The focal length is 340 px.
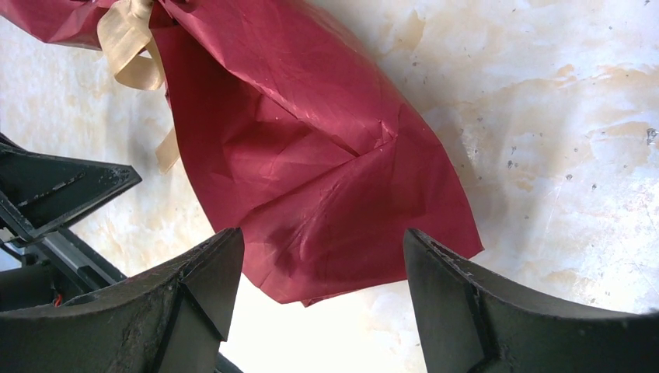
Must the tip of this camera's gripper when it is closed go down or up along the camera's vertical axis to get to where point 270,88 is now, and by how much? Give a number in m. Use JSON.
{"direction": "up", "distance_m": 0.065}

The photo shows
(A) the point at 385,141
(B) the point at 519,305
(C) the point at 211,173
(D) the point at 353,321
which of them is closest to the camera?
(B) the point at 519,305

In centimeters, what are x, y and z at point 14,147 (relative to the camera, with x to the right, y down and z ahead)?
(-24.6, -3.2, 25.9)

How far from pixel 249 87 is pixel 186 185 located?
13.9cm

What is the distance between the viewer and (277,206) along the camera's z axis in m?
0.165

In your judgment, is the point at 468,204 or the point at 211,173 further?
the point at 211,173

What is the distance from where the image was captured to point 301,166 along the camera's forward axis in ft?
0.561

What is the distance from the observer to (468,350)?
81 millimetres

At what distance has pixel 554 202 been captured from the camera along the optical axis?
0.513 feet

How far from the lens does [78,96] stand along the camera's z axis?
0.402 m

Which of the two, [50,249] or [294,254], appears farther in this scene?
[50,249]

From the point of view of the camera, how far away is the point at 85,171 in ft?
0.882

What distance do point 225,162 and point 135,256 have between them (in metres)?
0.239

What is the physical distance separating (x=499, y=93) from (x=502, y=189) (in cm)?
4.7

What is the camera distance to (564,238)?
155 mm

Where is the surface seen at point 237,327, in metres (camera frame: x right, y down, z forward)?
(-0.078, 0.117, 0.281)

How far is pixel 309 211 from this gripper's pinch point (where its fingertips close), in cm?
1.2

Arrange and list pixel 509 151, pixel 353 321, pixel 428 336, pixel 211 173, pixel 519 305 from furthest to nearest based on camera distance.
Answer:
pixel 353 321 > pixel 211 173 > pixel 509 151 > pixel 428 336 > pixel 519 305

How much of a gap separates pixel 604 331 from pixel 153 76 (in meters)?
0.302

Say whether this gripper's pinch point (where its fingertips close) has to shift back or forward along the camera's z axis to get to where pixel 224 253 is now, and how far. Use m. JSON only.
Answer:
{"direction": "back", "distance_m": 0.028}

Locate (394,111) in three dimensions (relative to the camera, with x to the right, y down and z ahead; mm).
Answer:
(27, -32, 140)

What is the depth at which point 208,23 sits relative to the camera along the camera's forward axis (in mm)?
158

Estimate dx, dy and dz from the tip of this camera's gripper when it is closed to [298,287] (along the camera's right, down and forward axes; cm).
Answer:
(-1.1, 2.6, 0.9)

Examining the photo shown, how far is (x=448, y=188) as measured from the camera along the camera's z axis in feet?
0.499

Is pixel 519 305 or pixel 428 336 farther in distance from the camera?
pixel 428 336

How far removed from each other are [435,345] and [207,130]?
160 millimetres

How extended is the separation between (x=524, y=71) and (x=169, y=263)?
0.563ft
